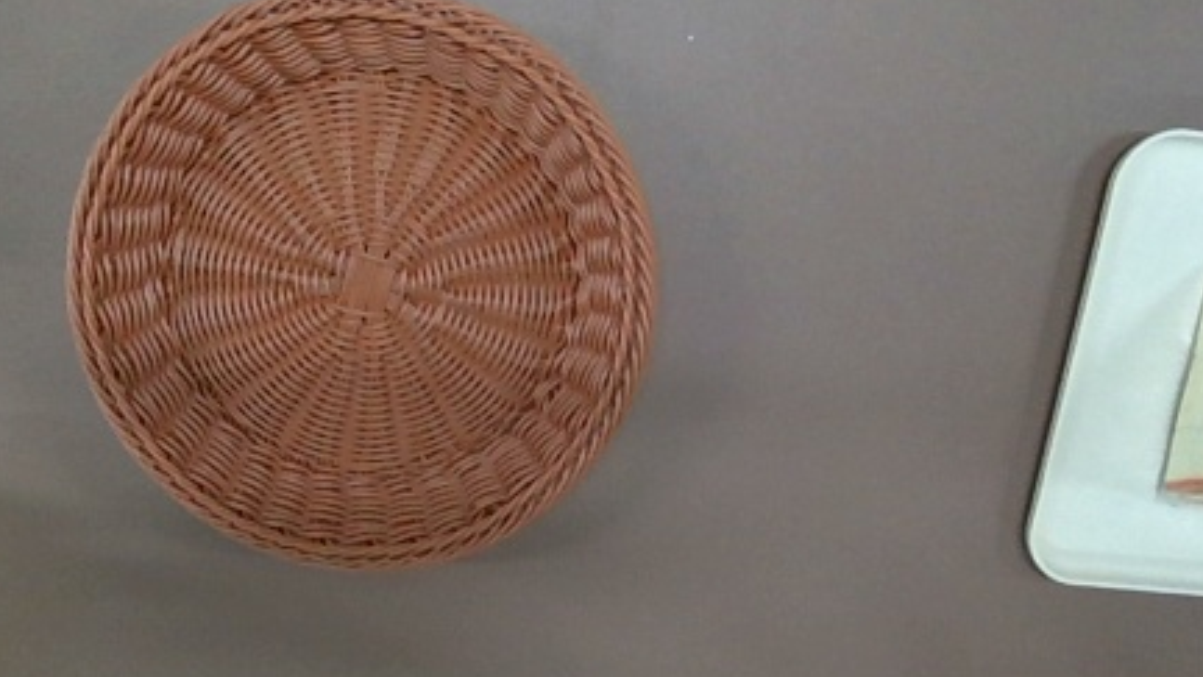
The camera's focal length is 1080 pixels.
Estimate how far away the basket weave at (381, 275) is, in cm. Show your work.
Actual size ≈ 28.7 cm
Edges: (71, 275), (653, 275)
Size in pixels = 653 - 71 = 582 px
Distance from the camera = focal length · actual size / size in pixels = 1080 · 28.7 / 582 = 53.3 cm
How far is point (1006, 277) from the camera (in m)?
0.605
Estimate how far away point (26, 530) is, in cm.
62.0
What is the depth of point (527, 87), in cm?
52.4
